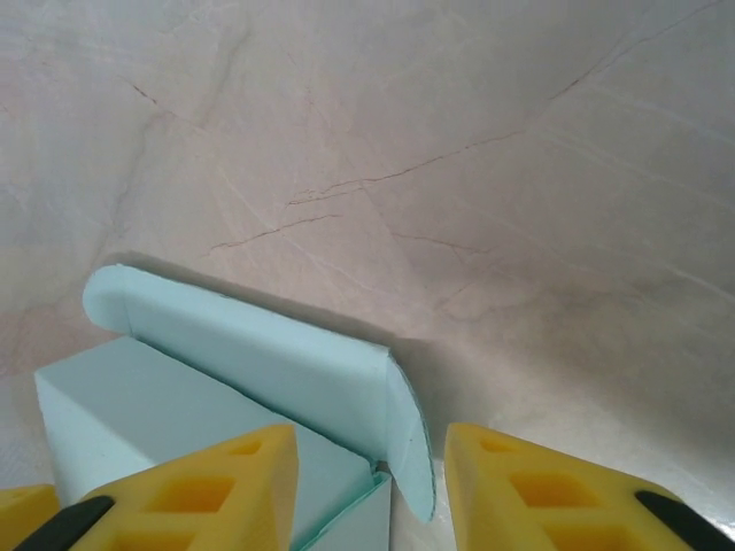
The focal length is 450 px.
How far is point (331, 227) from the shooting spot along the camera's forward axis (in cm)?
13.6

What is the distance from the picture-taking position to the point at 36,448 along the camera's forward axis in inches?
13.87

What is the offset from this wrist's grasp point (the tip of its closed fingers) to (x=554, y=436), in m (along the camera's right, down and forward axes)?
(0.044, 0.003, 0.014)

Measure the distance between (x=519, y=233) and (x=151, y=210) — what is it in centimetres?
15.7

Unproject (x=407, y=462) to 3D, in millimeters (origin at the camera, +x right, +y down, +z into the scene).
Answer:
(13, 53, 129)

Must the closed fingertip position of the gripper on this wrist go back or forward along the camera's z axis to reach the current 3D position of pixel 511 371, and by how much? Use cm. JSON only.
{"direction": "forward", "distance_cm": 1.8}

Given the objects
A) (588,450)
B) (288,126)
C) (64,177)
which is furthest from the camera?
(64,177)

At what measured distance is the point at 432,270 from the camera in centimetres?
11.8

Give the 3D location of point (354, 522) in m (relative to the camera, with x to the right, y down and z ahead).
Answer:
(-0.002, 0.069, 0.126)

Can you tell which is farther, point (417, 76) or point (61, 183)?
point (61, 183)

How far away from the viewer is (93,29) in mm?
195

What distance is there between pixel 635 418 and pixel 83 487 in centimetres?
19.6

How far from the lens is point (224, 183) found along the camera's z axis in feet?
0.53

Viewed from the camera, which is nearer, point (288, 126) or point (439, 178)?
point (439, 178)

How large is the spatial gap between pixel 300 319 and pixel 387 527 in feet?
0.23

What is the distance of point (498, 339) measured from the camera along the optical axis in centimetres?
11.1

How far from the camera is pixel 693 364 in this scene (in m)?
0.09

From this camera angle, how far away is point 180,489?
71 mm

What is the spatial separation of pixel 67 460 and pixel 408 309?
0.527ft

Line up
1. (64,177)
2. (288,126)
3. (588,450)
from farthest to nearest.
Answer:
(64,177)
(288,126)
(588,450)

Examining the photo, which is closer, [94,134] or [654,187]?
[654,187]

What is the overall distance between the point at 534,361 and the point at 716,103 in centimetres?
6.2

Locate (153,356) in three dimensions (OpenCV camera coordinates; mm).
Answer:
(-91, 35, 196)

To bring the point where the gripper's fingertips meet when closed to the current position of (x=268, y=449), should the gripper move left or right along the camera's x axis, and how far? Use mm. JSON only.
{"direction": "left", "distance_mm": 18}

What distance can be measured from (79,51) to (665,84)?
0.766 ft

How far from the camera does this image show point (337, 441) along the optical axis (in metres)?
0.15

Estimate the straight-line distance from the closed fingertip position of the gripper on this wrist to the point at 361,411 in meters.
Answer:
0.05
